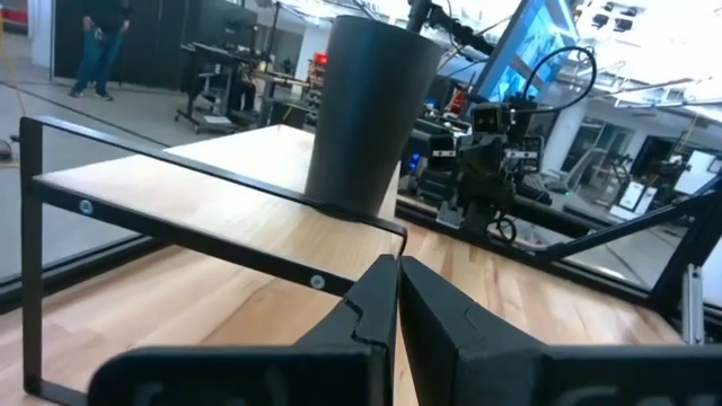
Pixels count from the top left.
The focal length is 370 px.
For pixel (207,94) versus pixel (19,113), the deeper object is pixel (207,94).
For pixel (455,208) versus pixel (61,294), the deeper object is pixel (455,208).
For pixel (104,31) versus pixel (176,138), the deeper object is pixel (104,31).
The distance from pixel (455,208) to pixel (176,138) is 3.43 meters.
